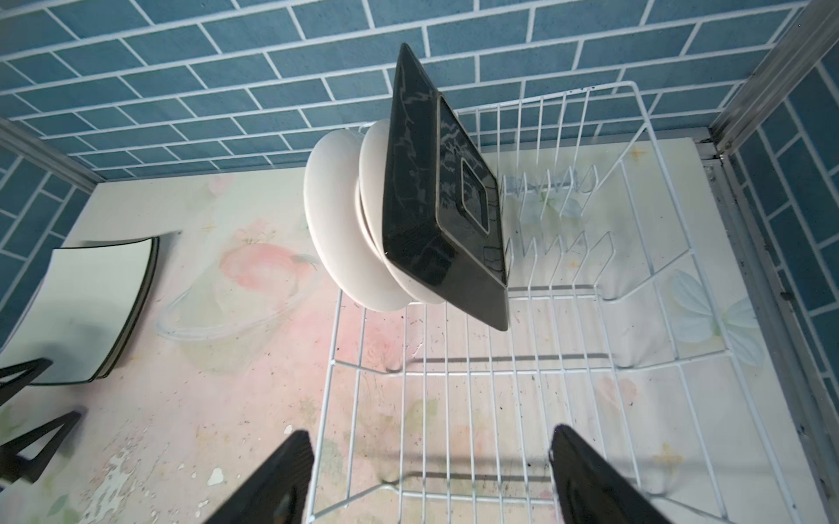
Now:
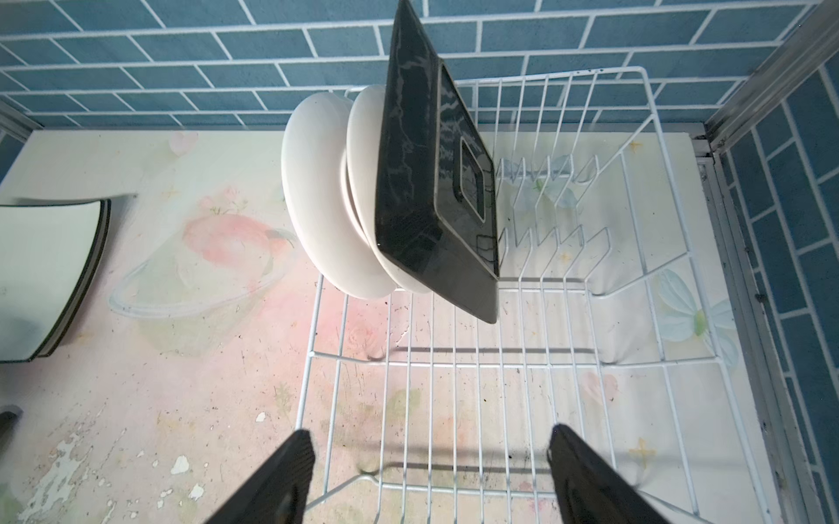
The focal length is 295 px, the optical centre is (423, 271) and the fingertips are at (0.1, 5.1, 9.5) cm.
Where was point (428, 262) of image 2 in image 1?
[437, 273]
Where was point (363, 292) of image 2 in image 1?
[380, 305]
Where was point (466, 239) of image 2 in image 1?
[471, 250]
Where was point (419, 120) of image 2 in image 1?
[422, 147]
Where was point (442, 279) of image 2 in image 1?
[452, 289]
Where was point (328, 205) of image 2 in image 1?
[346, 228]
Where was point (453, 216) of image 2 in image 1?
[457, 230]
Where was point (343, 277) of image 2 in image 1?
[361, 292]
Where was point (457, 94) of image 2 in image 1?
[457, 121]
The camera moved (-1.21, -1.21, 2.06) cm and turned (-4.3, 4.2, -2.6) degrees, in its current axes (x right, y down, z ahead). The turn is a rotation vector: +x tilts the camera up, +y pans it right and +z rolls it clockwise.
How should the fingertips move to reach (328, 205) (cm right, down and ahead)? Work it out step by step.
Same point in image 1: (346, 228)
Lens distortion: small
Corrected for the turn = (346, 228) rotated by (4.3, -4.2, 2.6) degrees = (324, 200)
Parallax in y = 200 - 205 = -5 px, too small to triangulate
Estimated depth: about 25.7 cm
Right of the camera: about -8.3 cm
Down from the camera: about -5.3 cm
From the fingertips = (right, down, depth) - fingertips = (-8.3, -5.3, 25.7) - (0.1, 5.1, 9.5) = (-8.4, -10.4, 16.2) cm
Between the fingers? no
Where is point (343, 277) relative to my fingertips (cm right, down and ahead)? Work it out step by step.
Same point in image 1: (361, 292)
Lens distortion: small, but non-square pixels can throw off triangulation
Estimated depth: about 27.7 cm
Right of the camera = (x - centre x) * depth / focal length = (343 - 423) * 27.7 / 295 = -7.5 cm
Down from the camera = (y - centre y) * depth / focal length = (277 - 271) * 27.7 / 295 = 0.6 cm
From the fingertips = (right, down, depth) - fingertips = (-7.5, 0.6, 27.7) - (0.1, 5.1, 9.5) = (-7.6, -4.5, 18.2) cm
Between the fingers? no
